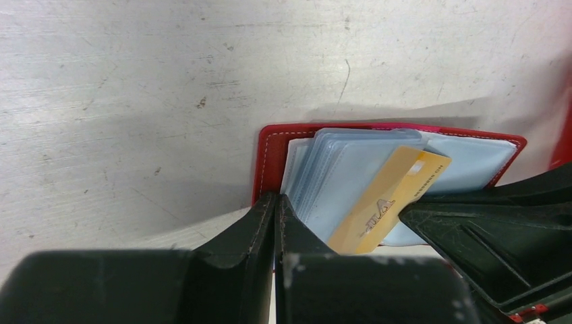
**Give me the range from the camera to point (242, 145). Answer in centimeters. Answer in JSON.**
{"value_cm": 12.9}

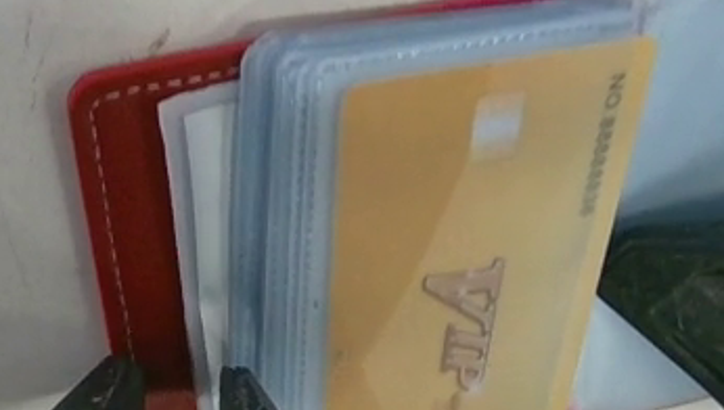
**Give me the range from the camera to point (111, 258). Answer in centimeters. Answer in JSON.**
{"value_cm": 13.7}

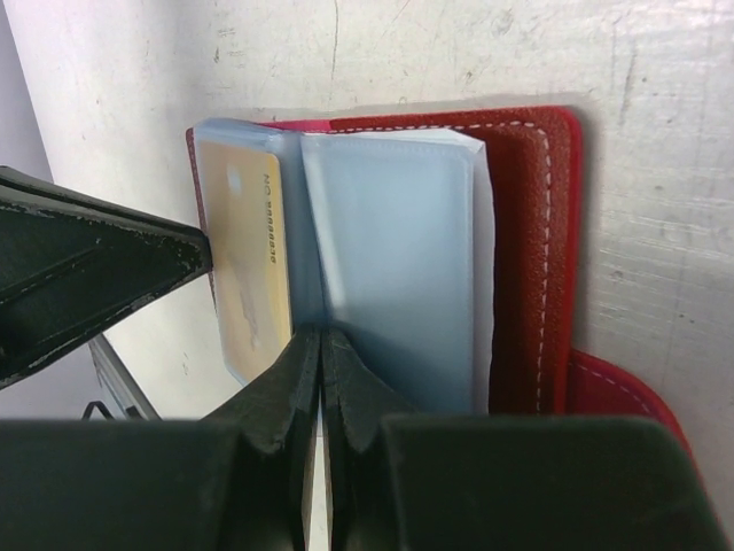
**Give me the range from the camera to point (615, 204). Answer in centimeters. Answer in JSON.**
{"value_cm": 7.9}

